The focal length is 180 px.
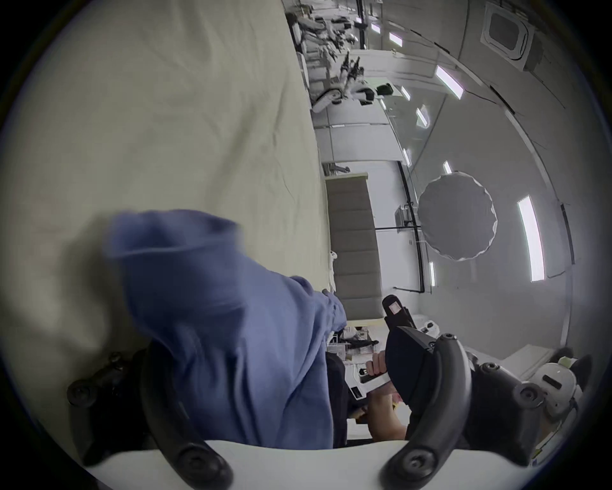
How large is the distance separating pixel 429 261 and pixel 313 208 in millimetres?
6988

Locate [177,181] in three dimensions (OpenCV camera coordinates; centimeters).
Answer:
(-6.8, -3.4, 7.6)

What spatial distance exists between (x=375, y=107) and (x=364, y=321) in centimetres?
418.3

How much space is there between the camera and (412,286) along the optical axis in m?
5.784

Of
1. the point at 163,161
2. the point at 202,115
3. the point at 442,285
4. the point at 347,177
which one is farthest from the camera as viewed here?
the point at 442,285

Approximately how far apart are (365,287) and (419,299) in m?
6.303

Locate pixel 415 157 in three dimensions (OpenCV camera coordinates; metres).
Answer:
(5.688, -4.578, 7.588)

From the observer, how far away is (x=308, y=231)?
1.660 feet

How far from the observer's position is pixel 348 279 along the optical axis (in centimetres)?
119.2

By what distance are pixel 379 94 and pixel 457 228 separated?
6.900ft

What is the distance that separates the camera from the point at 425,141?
21.251 ft

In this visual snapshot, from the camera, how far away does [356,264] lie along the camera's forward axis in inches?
47.69

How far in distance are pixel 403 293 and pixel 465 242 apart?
546.6cm

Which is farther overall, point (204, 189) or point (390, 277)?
point (390, 277)

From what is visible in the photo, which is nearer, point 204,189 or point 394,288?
point 204,189

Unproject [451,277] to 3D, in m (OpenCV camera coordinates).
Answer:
(5.122, 1.113, 5.016)

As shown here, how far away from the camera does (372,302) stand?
44.16 inches

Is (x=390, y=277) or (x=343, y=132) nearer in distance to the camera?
(x=343, y=132)

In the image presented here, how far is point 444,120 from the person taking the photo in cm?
452.9

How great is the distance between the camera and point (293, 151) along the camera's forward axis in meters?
0.376

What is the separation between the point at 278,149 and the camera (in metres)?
0.266

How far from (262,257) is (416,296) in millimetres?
7281

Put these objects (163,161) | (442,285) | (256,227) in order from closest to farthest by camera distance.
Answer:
1. (163,161)
2. (256,227)
3. (442,285)
